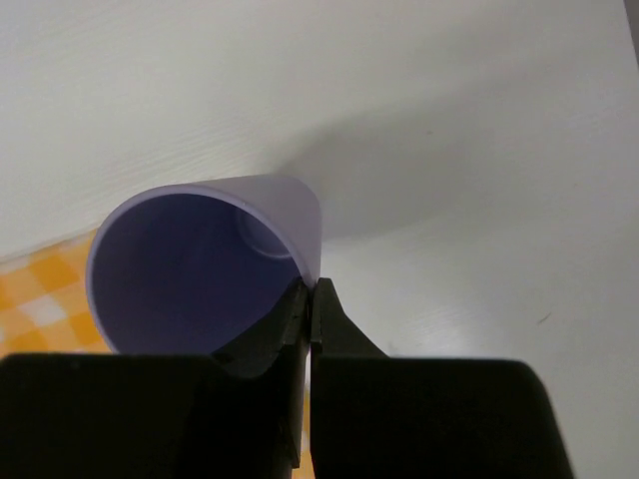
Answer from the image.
The z-distance from the camera to the spot at pixel (65,114) is 10.8 in.
Between the spot at pixel (190,239) and the spot at pixel (567,113), the one closer to the camera is the spot at pixel (190,239).
From the lens, the spot at pixel (319,122) is about 10.9 in away.
The estimated depth of the spot at pixel (229,251) from the camera is 9.2 in.
From the viewpoint of this photo, the spot at pixel (20,98) is 10.8 in away.
The spot at pixel (108,294) appears at a camera distance of 5.7 in.
